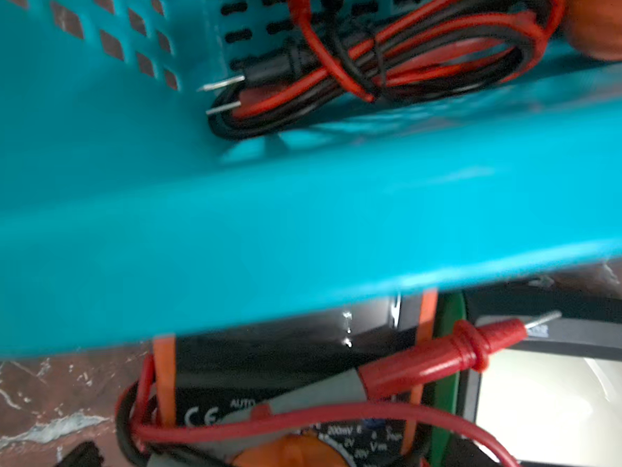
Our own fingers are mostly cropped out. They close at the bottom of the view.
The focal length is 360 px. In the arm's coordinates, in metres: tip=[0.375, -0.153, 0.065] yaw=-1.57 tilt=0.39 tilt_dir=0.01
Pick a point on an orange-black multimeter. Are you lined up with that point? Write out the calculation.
Orange-black multimeter: at (294, 457)
Spot straight below the gripper: (274, 454)
Error right in the picture ≈ 0.006 m
Error up in the picture ≈ -0.004 m
Picture right, in the arm's axes = (cos(yaw), sin(yaw)) = (cos(-1.57), sin(-1.57)) = (0.001, -1.000)
Picture up, in the arm's axes = (-sin(yaw), cos(yaw)) = (1.000, 0.001)
Move = error right * picture right + error up * picture up = 0.006 * (0.001, -1.000) + (-0.004) * (1.000, 0.001) = (-0.004, -0.006) m
Target = tip + move = (0.375, -0.153) + (-0.004, -0.006) = (0.371, -0.159) m
Length of the move = sqrt((-0.004)^2 + (-0.006)^2) = 0.007 m
Lined up (within 0.02 m)? 0.007 < 0.02, so yes
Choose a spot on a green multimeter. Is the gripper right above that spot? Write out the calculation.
Green multimeter: at (580, 416)
Spot straight below the gripper: (274, 454)
Error right in the picture ≈ 0.102 m
Error up in the picture ≈ -0.003 m
Picture right, in the arm's axes = (cos(yaw), sin(yaw)) = (cos(-1.57), sin(-1.57)) = (0.001, -1.000)
Picture up, in the arm's axes = (-sin(yaw), cos(yaw)) = (1.000, 0.001)
Move = error right * picture right + error up * picture up = 0.102 * (0.001, -1.000) + (-0.003) * (1.000, 0.001) = (-0.003, -0.102) m
Target = tip + move = (0.375, -0.153) + (-0.003, -0.102) = (0.372, -0.255) m
Length of the move = sqrt((-0.003)^2 + (-0.102)^2) = 0.102 m
Lined up (within 0.02 m)? 0.102 >= 0.02, so no
